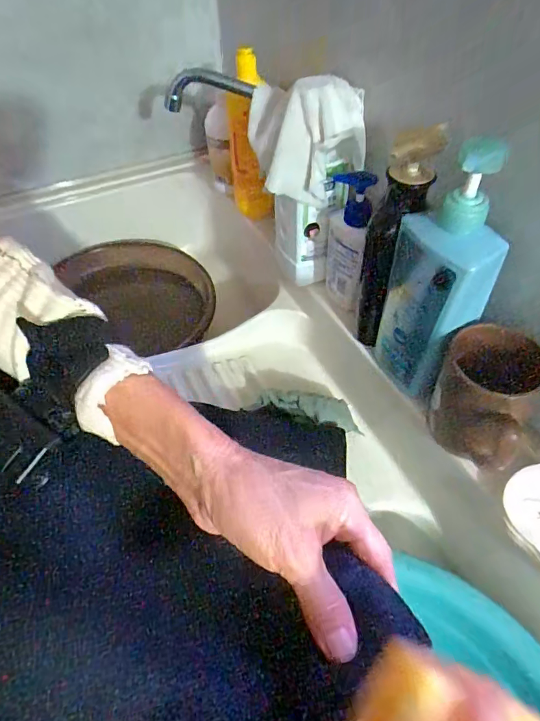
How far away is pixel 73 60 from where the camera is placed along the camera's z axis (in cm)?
71.9

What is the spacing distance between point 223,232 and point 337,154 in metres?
0.448

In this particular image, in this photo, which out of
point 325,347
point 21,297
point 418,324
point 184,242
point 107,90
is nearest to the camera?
point 21,297

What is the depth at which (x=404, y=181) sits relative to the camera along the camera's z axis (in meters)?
0.406

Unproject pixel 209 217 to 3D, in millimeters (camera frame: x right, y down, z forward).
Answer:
(-118, -281, 871)

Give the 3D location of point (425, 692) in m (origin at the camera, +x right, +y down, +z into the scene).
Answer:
(0.054, 0.115, 0.153)

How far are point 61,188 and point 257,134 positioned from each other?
0.467m

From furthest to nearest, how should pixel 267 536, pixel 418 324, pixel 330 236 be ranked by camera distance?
1. pixel 330 236
2. pixel 418 324
3. pixel 267 536

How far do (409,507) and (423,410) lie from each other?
14.2 centimetres

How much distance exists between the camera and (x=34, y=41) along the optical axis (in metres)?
0.678

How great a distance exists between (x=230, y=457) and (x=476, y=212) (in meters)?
0.279

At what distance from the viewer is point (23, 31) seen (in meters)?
0.658

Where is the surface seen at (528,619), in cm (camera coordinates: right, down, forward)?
(25.1, 25.2, 43.1)

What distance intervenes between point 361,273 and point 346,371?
20.7 cm

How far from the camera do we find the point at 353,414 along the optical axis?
0.592 meters

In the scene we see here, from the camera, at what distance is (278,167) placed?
1.588 ft

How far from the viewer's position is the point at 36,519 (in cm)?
27.2

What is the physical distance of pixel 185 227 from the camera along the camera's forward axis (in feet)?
2.926

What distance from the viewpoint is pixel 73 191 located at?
80.9 centimetres

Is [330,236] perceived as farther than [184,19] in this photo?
No

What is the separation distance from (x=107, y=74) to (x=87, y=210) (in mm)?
231

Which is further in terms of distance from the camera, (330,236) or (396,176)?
(330,236)
